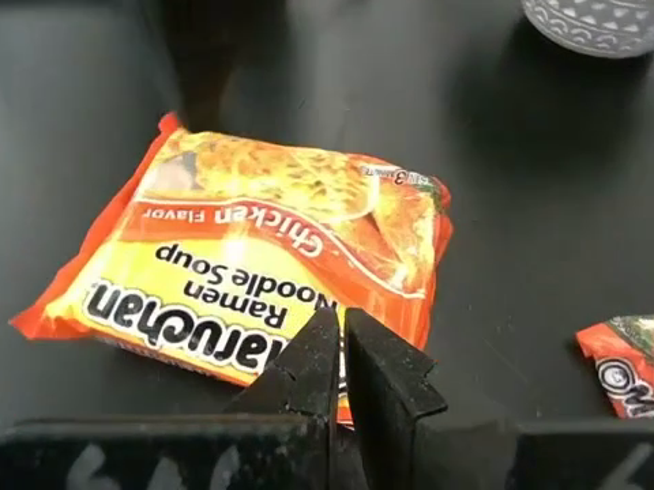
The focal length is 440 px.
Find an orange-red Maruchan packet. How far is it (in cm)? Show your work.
Position in the image: (252, 232)
Endpoints: (92, 224), (432, 298)
Size in pixels = sqrt((432 - 92)^2 + (298 - 224)^2) = 348 px
Real size ≈ 13.5 cm
Distance = focal length * real size / size in pixels = 440 * 13.5 / 348 = 17.1 cm
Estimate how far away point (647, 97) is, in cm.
23.1
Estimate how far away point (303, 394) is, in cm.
6.4
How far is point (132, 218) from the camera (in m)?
0.170
